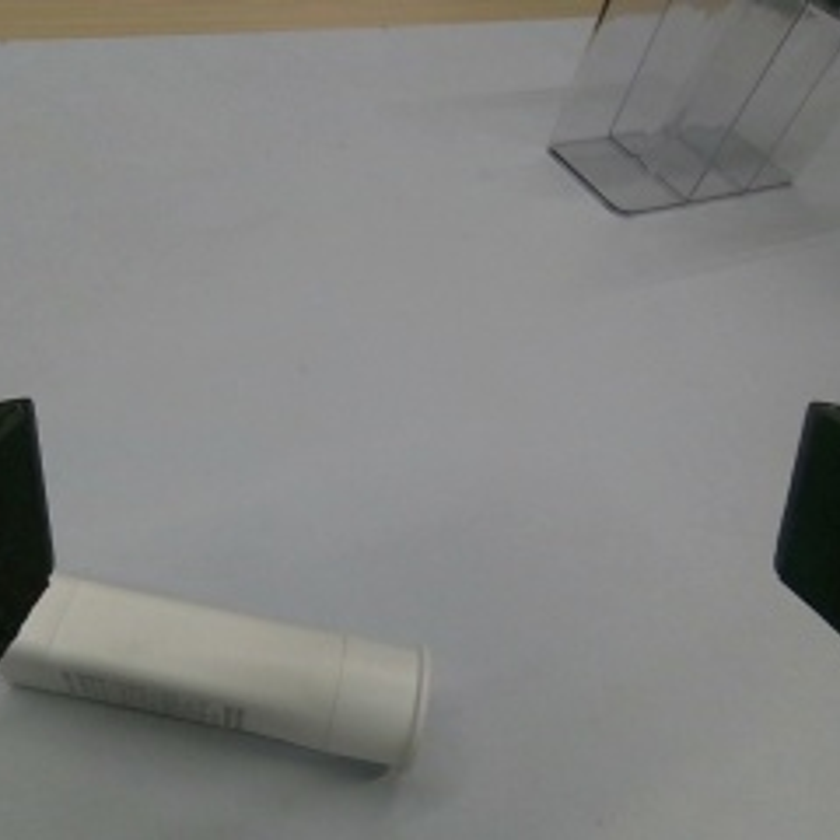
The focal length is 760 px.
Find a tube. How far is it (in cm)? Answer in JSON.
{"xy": [222, 677], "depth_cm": 15.5}
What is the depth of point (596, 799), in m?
0.172
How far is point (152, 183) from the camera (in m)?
0.291
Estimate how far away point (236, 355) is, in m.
0.241
